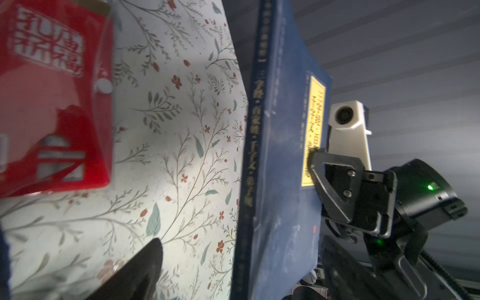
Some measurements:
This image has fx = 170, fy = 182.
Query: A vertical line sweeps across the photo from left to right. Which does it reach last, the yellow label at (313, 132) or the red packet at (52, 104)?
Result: The yellow label
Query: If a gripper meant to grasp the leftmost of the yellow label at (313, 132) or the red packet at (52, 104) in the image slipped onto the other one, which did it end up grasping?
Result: The yellow label
